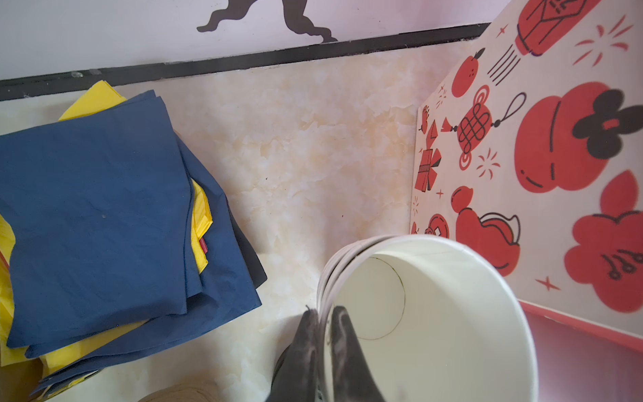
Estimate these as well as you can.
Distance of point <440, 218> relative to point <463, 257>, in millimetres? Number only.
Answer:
124
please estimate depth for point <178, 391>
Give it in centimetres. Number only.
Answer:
21.7
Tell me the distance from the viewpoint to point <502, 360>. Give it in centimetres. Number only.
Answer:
10.3
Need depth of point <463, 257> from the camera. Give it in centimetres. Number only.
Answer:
11.0
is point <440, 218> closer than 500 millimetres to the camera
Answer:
Yes
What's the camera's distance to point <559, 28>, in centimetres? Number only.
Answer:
13.2
